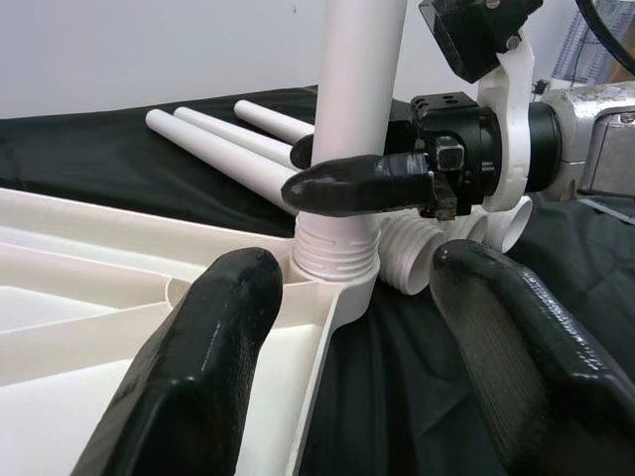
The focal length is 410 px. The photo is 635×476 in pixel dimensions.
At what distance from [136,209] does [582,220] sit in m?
0.447

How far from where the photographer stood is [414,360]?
0.252 m

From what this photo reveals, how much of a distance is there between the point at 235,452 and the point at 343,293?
0.173m

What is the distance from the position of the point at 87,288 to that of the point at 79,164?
9.30 inches

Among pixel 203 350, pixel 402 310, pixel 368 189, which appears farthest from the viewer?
pixel 402 310

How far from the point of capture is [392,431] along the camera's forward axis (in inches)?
8.17

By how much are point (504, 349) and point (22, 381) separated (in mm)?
213

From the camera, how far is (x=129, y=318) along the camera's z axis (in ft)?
0.646

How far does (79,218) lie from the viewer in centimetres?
28.3

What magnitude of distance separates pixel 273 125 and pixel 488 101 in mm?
399

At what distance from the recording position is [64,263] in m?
0.236

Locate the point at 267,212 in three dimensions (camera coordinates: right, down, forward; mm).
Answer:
(-50, -22, 376)

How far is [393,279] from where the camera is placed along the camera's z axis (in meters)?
0.287

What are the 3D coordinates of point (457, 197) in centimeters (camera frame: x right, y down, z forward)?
(7.1, -2.0, 21.3)

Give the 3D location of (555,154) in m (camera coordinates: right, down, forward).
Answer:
(0.115, -0.040, 0.200)

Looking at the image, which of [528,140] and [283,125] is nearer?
[528,140]

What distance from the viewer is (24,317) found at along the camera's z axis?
0.725 ft

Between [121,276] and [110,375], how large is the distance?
59 millimetres

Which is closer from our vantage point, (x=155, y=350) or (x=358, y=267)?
(x=155, y=350)

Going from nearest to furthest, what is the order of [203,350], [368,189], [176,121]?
[203,350], [368,189], [176,121]

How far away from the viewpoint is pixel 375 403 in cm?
22.0

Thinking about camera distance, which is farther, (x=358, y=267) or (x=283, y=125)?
(x=283, y=125)

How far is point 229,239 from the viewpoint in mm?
266
